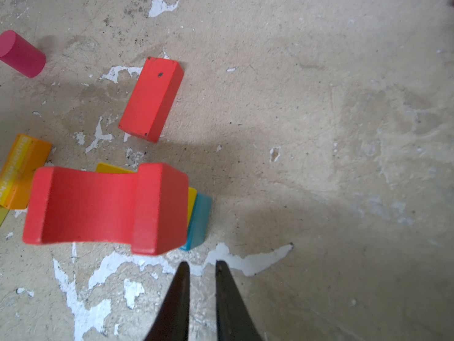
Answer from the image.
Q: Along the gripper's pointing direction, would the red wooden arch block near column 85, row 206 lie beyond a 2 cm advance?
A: no
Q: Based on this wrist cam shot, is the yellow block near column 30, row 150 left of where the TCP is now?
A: yes
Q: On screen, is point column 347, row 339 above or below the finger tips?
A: below
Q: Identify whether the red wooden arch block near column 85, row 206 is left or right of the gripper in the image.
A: left
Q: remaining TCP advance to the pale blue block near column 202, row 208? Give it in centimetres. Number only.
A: 3.6
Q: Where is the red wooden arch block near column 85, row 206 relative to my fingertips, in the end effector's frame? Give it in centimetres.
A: left 4.9; up 2.9; forward 1.0
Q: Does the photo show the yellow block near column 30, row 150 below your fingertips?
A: no
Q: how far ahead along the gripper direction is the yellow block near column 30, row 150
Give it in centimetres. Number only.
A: 10.0
